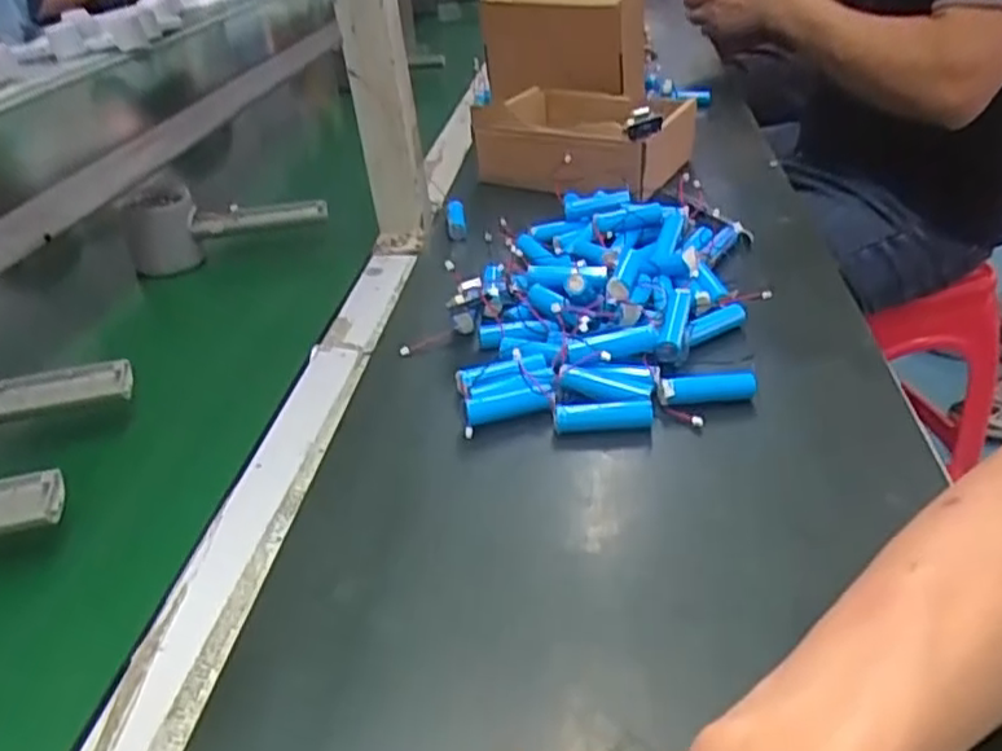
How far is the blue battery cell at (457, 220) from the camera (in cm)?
64.0
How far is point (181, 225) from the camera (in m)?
0.620
